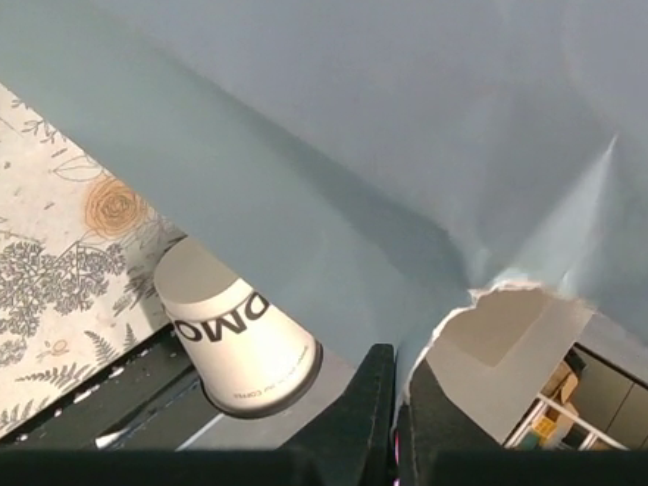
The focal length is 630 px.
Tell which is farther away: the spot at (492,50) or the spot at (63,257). spot at (63,257)
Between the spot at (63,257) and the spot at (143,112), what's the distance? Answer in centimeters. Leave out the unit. 20.8
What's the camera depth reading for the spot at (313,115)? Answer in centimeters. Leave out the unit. 14.5
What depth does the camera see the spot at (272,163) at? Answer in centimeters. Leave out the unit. 15.6
